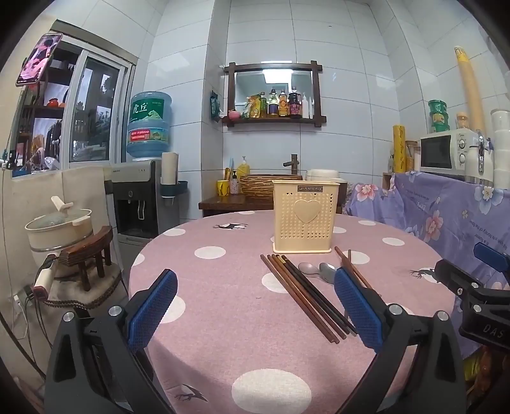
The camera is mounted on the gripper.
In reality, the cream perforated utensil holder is 129 mm wide.
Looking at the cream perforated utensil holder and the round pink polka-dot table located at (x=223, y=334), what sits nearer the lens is the round pink polka-dot table.
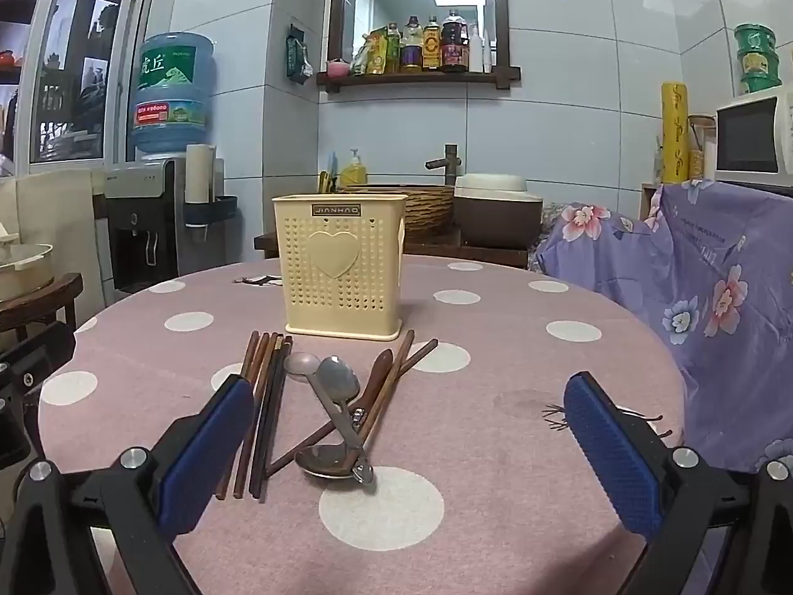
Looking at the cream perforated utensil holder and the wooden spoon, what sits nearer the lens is the wooden spoon.
